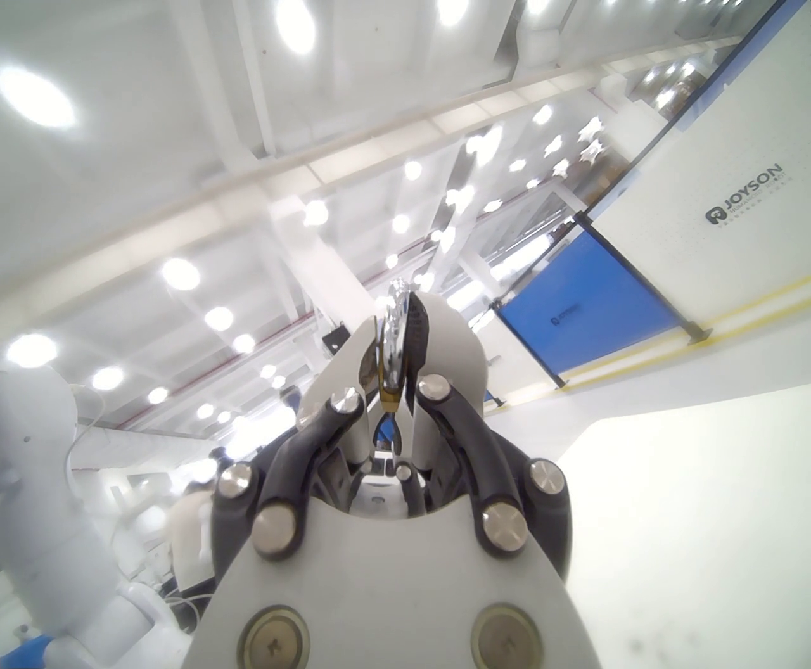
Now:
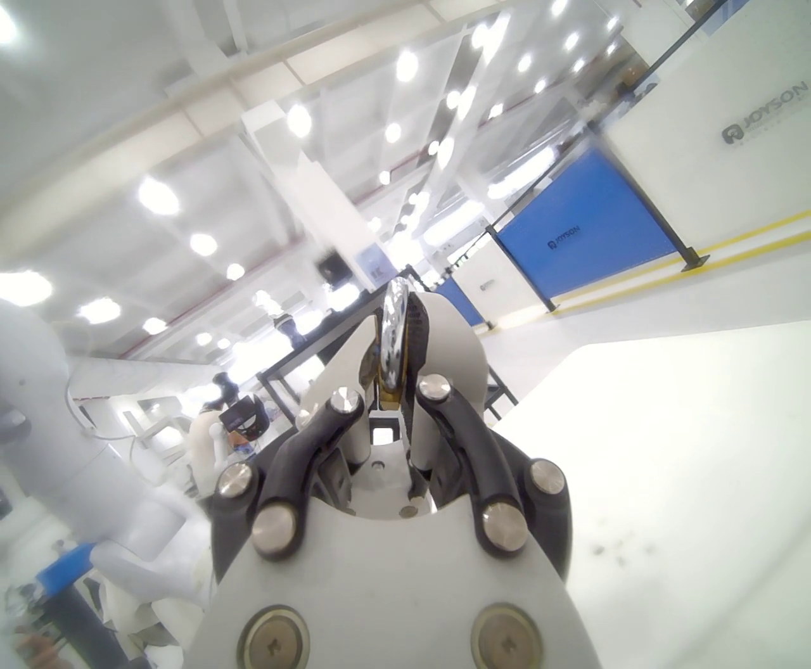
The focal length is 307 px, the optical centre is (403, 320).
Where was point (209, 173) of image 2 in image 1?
[231, 254]
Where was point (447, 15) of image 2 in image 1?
[447, 128]
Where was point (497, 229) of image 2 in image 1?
[500, 306]
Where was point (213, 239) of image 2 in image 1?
[229, 313]
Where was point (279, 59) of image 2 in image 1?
[303, 163]
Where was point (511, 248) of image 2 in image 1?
[515, 324]
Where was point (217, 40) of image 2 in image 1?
[250, 145]
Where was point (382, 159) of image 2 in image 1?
[390, 245]
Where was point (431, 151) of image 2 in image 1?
[434, 238]
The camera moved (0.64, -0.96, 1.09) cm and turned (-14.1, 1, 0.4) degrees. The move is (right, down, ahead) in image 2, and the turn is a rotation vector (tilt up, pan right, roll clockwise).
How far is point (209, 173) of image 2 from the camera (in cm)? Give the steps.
Match in image 1: (231, 254)
Lens distortion: small
With the camera's turn undone = (231, 254) rotated by (14.1, -1, -0.4) degrees = (207, 169)
Parallax in y = 169 − 173 = -4 px, too small to triangulate
Depth ≈ 282.9 cm
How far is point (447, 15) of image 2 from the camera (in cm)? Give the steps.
Match in image 1: (447, 128)
Lens distortion: too large to triangulate
Depth ≈ 251.3 cm
